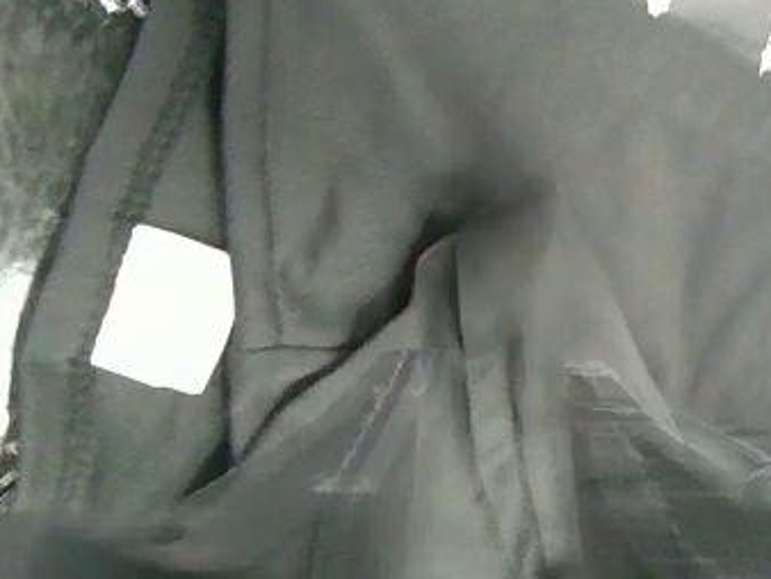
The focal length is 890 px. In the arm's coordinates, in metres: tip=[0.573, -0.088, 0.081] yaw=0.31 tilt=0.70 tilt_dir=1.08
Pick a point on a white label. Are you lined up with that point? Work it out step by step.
White label: pixel (165, 331)
Where the gripper would land if lowered straight down: (355, 253)
Offset right in the picture ≈ -0.042 m
Offset up in the picture ≈ -0.010 m
Picture right, in the arm's axes = (cos(yaw), sin(yaw)) = (cos(0.31), sin(0.31)) = (0.952, 0.305)
Picture up, in the arm's axes = (-sin(yaw), cos(yaw)) = (-0.305, 0.952)
Move = offset right * picture right + offset up * picture up = -0.042 * (0.952, 0.305) + (-0.010) * (-0.305, 0.952) = (-0.037, -0.022) m
Target = tip + move = (0.573, -0.088) + (-0.037, -0.022) = (0.536, -0.110) m
Distance to move = sqrt((-0.037)^2 + (-0.022)^2) = 0.043 m
Lined up (within 0.02 m)? 0.043 >= 0.02, so no
